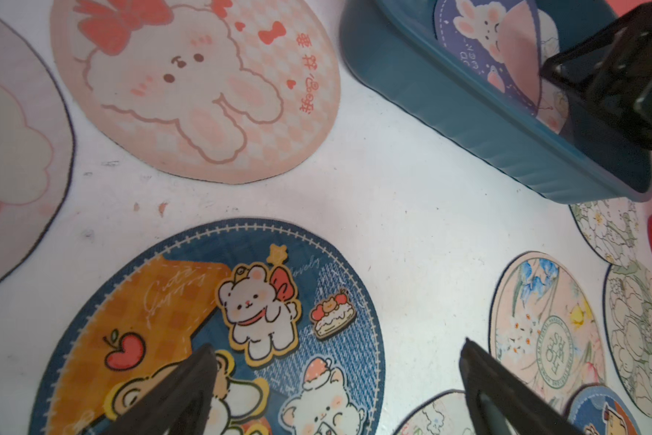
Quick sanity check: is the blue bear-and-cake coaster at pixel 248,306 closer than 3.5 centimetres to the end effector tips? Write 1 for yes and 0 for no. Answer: 0
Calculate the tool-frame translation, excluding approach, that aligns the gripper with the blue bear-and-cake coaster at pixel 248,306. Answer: 5.2 centimetres left, 2.5 centimetres down
